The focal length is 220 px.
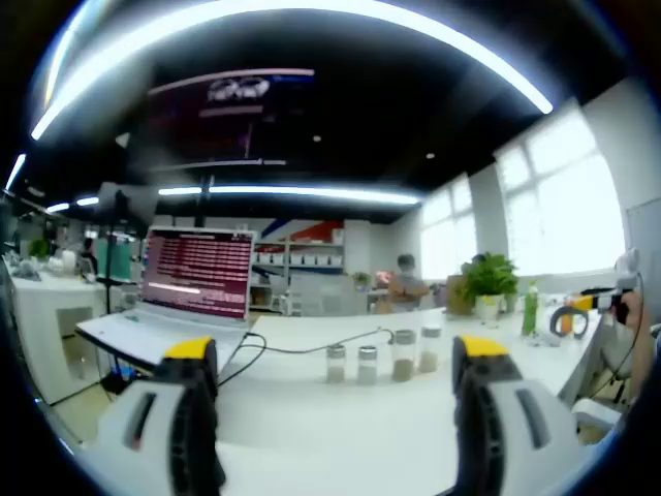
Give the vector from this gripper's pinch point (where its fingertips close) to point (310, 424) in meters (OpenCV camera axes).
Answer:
(-0.042, 0.252, 0.145)

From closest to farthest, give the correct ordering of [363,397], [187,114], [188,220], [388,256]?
[363,397]
[187,114]
[188,220]
[388,256]

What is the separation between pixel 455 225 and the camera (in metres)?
3.40

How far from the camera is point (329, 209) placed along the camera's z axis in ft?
18.87

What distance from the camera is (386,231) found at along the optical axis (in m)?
5.99

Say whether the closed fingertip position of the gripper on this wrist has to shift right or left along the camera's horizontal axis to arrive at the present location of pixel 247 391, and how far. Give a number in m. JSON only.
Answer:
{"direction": "left", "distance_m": 0.188}

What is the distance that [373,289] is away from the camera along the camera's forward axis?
3443mm

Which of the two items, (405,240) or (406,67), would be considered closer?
(406,67)

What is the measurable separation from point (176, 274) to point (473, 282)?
1.29 meters

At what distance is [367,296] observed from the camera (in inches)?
122.98

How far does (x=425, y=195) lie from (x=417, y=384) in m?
4.57

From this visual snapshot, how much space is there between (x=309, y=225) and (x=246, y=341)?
512.7 cm

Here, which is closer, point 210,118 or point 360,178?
point 210,118

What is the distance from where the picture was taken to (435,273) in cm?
397.2

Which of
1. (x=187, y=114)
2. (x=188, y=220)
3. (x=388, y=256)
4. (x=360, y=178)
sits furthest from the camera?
(x=388, y=256)

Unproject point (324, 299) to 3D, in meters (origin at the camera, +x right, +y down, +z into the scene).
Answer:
(-0.097, 0.441, 1.719)

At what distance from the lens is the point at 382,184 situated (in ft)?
13.29

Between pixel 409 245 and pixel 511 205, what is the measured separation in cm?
304.1

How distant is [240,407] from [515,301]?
1.44 metres

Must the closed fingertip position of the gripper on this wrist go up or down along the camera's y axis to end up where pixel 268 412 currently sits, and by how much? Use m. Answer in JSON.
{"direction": "down", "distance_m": 0.252}

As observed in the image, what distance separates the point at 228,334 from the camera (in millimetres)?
397

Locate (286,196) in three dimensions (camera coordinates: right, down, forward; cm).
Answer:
(-123.8, -118.9, 513.2)

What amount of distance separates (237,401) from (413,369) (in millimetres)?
445

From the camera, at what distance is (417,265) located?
464.5 centimetres

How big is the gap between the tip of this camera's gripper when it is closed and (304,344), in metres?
0.69

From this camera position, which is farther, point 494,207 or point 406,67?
point 494,207

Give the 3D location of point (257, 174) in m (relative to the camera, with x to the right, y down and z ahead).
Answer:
(-1.471, -1.319, 3.669)
